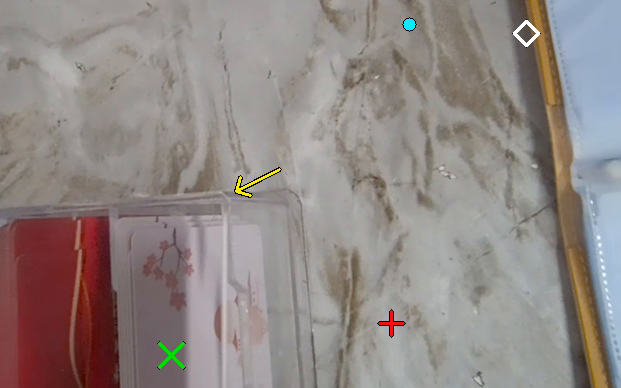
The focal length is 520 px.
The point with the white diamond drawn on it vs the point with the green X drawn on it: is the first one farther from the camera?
Yes

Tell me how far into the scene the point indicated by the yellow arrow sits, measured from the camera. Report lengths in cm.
19.2 cm

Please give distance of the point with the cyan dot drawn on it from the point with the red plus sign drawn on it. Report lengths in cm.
9.9 cm

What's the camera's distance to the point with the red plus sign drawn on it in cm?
18.9 cm

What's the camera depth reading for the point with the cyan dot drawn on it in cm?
19.5 cm

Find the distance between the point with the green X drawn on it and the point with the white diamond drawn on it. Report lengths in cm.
15.3 cm

